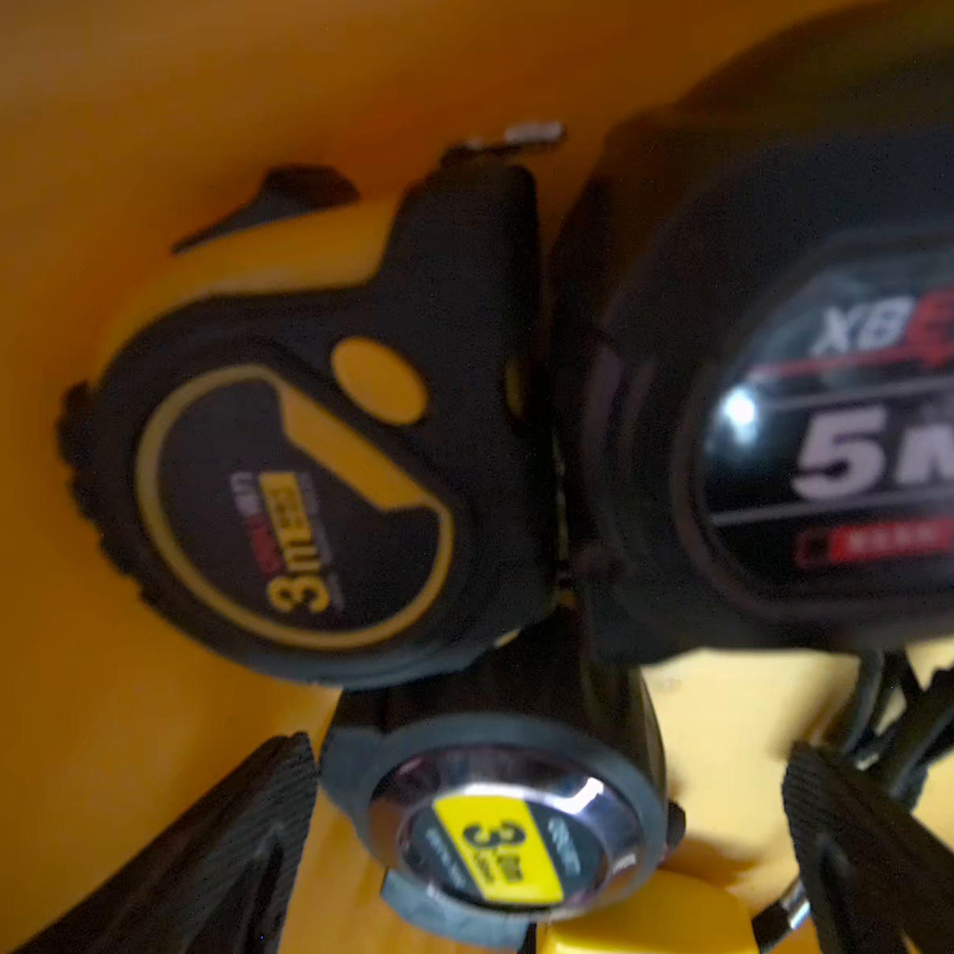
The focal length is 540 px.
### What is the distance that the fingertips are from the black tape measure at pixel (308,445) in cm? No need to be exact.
7 cm away.

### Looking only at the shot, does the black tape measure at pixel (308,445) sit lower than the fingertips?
No.

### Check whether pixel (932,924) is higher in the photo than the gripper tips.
No.

